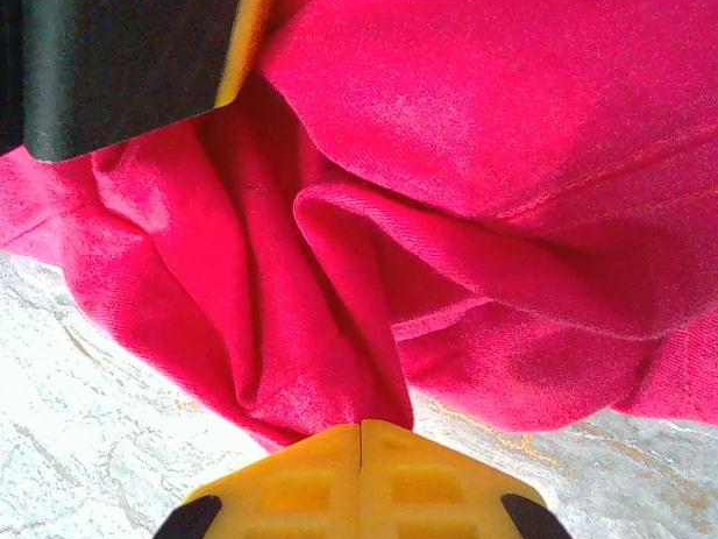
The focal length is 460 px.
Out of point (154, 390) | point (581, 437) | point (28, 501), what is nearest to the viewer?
point (581, 437)

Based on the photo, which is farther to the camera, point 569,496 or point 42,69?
point 569,496

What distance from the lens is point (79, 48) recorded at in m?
0.070

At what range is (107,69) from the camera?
0.246 feet

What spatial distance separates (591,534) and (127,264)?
161 millimetres

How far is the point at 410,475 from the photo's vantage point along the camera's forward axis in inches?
2.81

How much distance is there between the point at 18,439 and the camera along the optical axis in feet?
0.699

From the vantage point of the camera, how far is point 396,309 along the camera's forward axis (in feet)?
0.410

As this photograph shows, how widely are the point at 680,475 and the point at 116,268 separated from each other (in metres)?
0.171

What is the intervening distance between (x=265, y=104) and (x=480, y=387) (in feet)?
0.324

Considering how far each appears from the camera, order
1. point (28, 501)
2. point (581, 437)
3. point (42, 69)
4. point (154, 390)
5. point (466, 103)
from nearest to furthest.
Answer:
1. point (42, 69)
2. point (466, 103)
3. point (581, 437)
4. point (154, 390)
5. point (28, 501)

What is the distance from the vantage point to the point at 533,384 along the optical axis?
128 mm

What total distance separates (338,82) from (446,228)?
0.129 feet

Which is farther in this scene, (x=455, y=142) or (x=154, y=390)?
(x=154, y=390)

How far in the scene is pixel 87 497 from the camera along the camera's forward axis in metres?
0.203

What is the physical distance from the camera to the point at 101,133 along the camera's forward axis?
8.1 cm

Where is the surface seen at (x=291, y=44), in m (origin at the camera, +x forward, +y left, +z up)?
(0.096, 0.014, 0.048)

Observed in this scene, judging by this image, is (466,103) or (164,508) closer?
(466,103)

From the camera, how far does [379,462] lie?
0.073m

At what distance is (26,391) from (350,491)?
21.5 centimetres

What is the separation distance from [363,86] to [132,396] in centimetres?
16.7

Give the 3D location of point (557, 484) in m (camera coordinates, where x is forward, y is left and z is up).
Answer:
(0.147, -0.065, -0.070)

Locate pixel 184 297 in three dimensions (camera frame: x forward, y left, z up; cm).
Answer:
(11.5, 4.4, -0.7)
